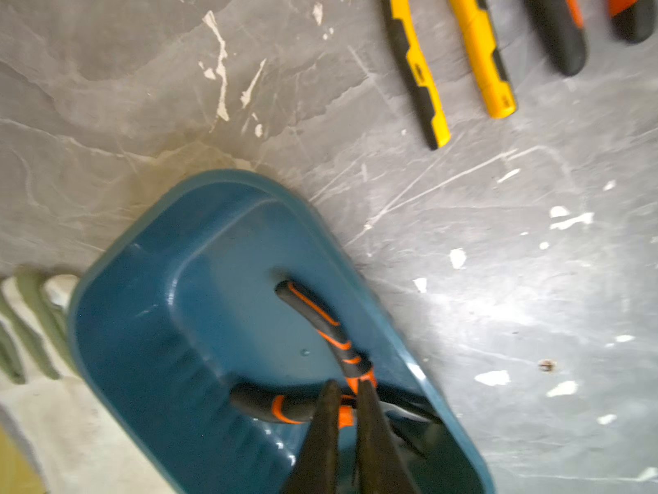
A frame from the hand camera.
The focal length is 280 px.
Please tell me whether the surface at (399, 50) or the surface at (171, 137) is farther from the camera. Answer in JSON. -> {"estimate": "surface at (171, 137)"}
For this image, determine the depth of the surface at (107, 426). (Unit: mm) Answer in JSON. -> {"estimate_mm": 257}
Tell me how far into the scene the surface at (499, 382) sits, measured from the camera. (Unit: mm) Answer in JSON. -> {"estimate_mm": 197}
How much farther from the camera is the surface at (589, 432) than the surface at (584, 110)? (Unit: mm) Answer in JSON. -> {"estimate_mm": 46}
Depth estimate for the surface at (146, 406), please. (Unit: mm) Answer in JSON. -> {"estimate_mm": 191}
